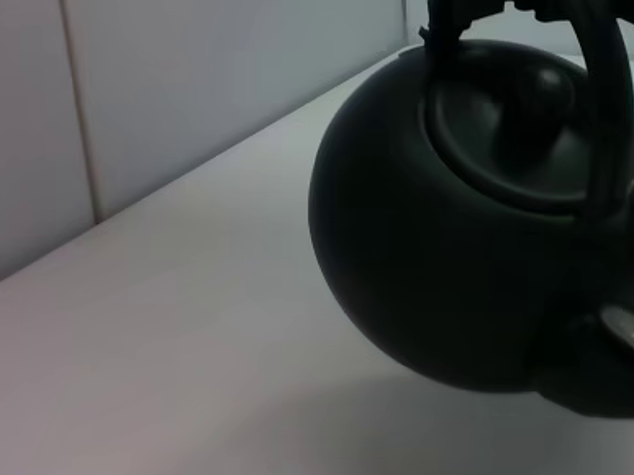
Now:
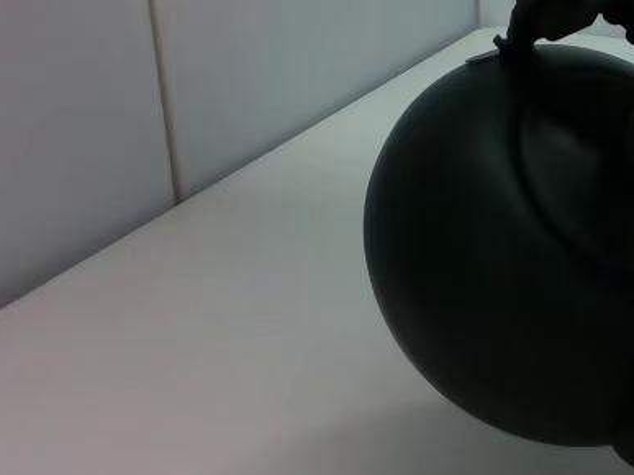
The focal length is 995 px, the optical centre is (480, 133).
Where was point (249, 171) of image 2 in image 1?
[171, 191]
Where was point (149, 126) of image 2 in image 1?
[66, 149]
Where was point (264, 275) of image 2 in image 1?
[182, 294]
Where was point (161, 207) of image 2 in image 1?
[82, 226]
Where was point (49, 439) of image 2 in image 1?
out of view
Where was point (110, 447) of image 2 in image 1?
[20, 467]
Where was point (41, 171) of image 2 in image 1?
out of view
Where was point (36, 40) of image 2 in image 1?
out of view
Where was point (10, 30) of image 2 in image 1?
out of view
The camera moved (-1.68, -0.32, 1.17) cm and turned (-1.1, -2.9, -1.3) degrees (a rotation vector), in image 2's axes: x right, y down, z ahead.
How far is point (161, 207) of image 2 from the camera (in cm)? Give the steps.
Same point in image 1: (82, 226)
Lens distortion: small
With the camera's turn undone = (82, 226) rotated by (1.1, 2.9, 1.3) degrees = (138, 197)
Disparity in x = 138 - 161 = -23 px
Pixels from centre = 138 - 480 = -342 px
Depth = (focal length × move right - pixels from centre × move ahead) / disparity = (995 × (-1.68) - (-342) × 1.17) / (-23) = (-1671.6 - (-400.14)) / (-23) = -1271.46 / (-23) = 55.3 cm
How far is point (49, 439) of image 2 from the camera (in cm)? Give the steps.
Same point in image 1: out of view, so can't triangulate
Depth ≈ 37.6 cm
